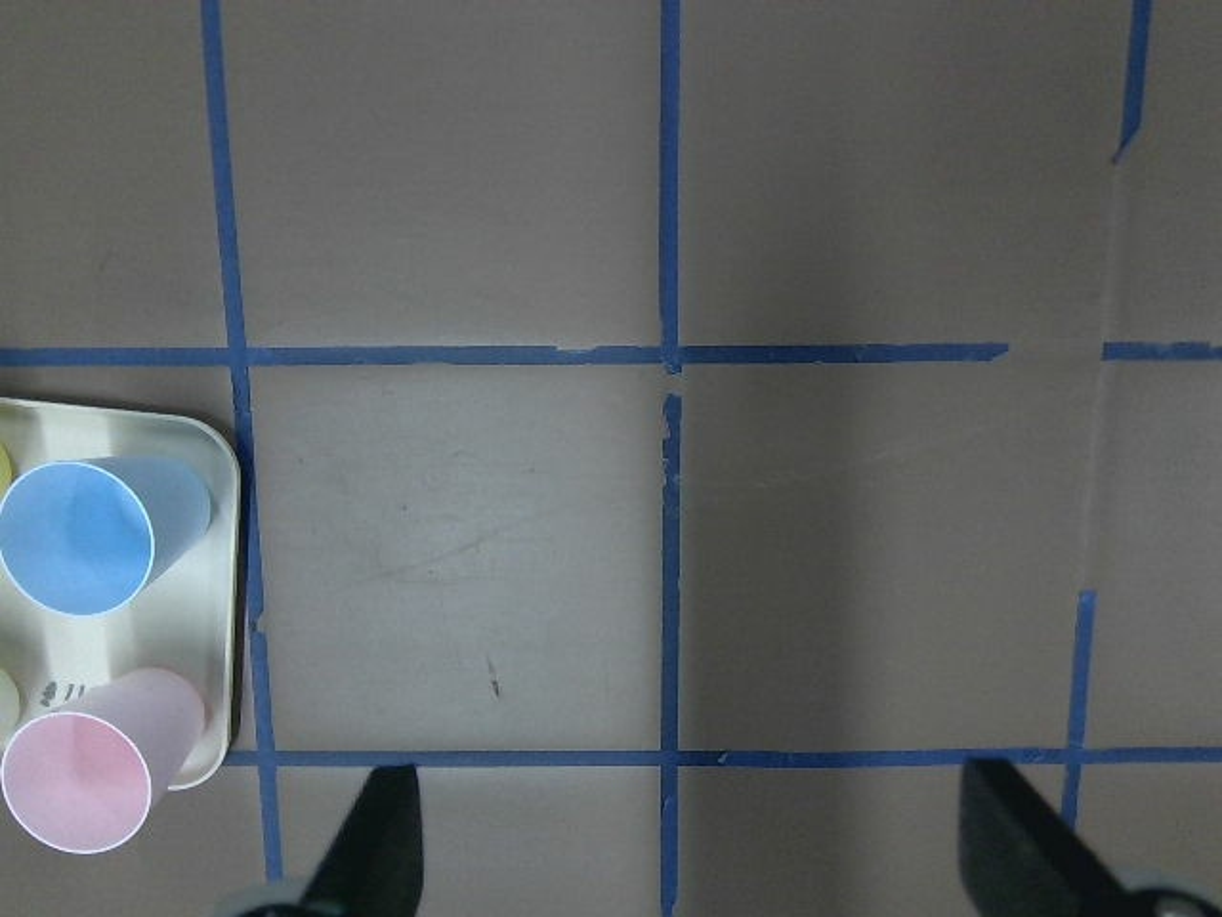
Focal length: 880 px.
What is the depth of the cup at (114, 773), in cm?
44.9
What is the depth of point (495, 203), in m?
0.475
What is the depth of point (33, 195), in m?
0.476
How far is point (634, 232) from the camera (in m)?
0.477
